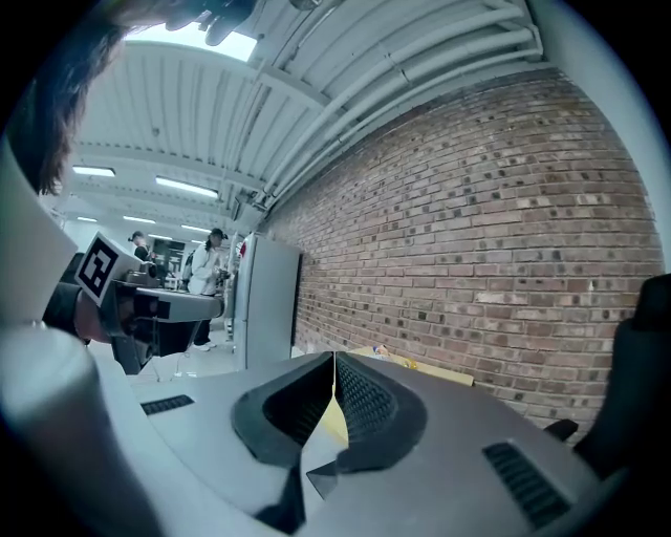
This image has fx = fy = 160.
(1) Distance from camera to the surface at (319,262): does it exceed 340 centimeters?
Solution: No
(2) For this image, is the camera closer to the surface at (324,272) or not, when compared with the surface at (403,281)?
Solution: No
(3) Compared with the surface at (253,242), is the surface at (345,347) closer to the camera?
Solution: Yes
